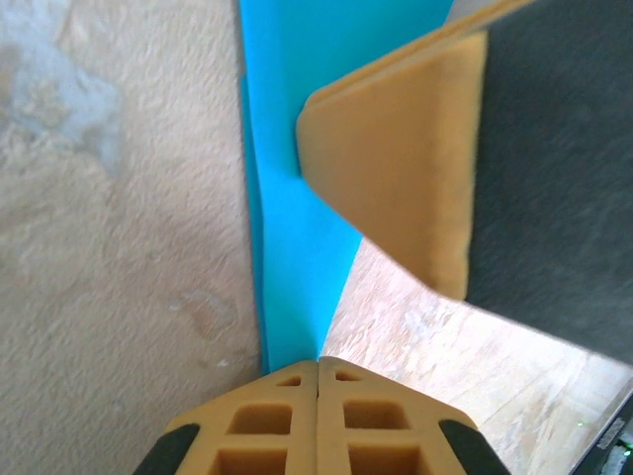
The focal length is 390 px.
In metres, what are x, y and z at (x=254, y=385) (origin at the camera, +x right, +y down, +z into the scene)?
(-0.012, 0.030, 0.077)

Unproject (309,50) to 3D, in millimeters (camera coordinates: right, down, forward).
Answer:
(-1, -35, 73)

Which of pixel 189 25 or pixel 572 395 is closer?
pixel 189 25

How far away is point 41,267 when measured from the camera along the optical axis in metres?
0.06

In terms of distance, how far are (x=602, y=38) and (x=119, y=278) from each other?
0.07 meters

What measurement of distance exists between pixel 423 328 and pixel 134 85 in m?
0.10

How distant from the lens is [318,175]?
72 mm

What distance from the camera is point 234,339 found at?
0.08m

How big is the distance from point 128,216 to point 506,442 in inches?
8.61

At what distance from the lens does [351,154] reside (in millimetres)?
62

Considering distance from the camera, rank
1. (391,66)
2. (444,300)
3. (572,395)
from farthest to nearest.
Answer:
(572,395)
(444,300)
(391,66)

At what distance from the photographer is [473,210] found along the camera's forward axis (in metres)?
0.05

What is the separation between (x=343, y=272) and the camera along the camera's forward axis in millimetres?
92

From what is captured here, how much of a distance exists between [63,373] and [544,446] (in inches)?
11.08

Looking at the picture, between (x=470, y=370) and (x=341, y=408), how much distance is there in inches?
4.08

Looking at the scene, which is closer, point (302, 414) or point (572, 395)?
point (302, 414)

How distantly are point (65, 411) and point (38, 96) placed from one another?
5.1cm

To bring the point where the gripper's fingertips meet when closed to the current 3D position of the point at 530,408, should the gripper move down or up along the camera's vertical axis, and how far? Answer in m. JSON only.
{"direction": "down", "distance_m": 0.059}

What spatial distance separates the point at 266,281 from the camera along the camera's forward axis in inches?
3.17

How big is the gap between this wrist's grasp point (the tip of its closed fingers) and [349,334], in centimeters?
1.5

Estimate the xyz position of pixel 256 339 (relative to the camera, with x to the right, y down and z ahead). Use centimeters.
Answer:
(-1.2, 2.3, 8.5)

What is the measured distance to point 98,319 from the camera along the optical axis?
2.53 inches

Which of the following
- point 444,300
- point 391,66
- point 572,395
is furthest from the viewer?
point 572,395

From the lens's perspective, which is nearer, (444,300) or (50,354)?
(50,354)

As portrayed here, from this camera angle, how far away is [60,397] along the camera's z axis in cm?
6.4

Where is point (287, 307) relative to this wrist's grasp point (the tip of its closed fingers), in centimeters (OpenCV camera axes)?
(-0.6, -1.8, -0.9)

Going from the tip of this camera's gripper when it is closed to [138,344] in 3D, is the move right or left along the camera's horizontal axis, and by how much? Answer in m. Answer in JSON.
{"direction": "left", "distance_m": 0.032}
